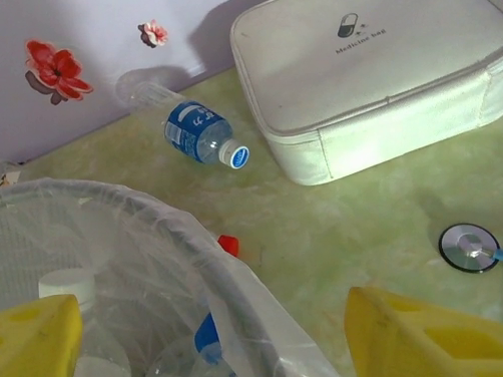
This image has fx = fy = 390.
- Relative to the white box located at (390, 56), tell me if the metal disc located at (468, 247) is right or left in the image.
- Right.
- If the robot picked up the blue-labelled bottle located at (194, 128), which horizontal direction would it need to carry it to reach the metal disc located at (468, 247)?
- Right.
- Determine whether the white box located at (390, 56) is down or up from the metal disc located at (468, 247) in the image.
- Up.
